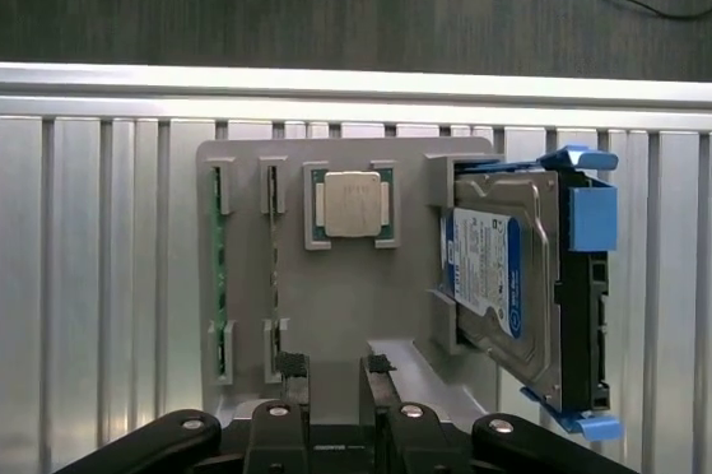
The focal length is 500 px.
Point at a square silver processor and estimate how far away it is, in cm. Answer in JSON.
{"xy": [352, 199], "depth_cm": 33.6}
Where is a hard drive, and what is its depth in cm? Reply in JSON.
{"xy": [527, 292], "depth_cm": 22.9}
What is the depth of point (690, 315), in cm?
37.4
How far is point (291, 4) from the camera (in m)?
1.20
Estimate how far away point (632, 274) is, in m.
0.37
